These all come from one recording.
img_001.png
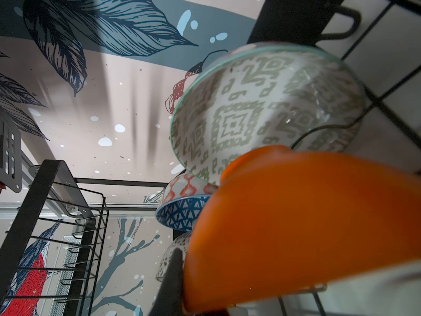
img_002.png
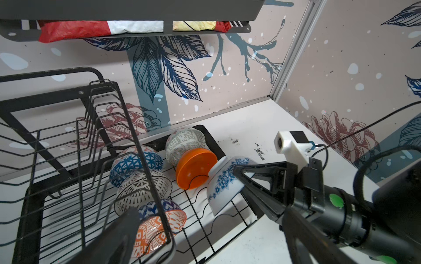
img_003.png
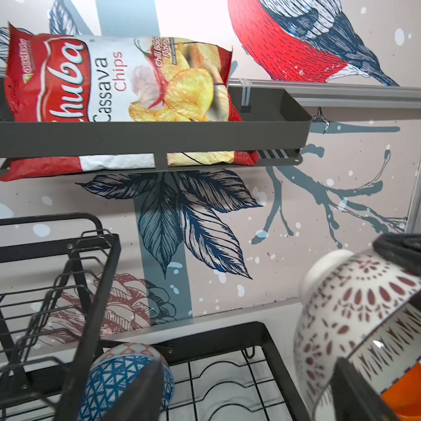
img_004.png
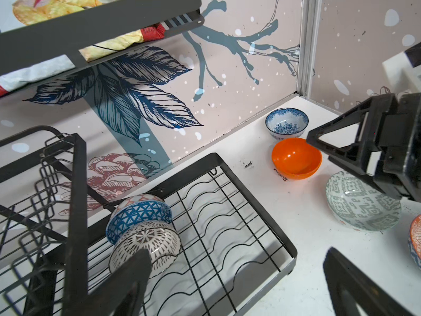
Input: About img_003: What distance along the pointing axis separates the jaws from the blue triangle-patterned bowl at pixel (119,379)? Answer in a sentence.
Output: The forward distance from the fingertips along the approach axis to the blue triangle-patterned bowl at pixel (119,379) is 5 in.
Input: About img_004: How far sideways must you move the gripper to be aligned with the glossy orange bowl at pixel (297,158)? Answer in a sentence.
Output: The horizontal offset in the image from the tool tip to the glossy orange bowl at pixel (297,158) is 6 in right.
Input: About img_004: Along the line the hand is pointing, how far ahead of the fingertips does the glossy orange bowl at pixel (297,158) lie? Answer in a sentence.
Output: For the fingertips to be even with the glossy orange bowl at pixel (297,158), the arm must advance 13 in.
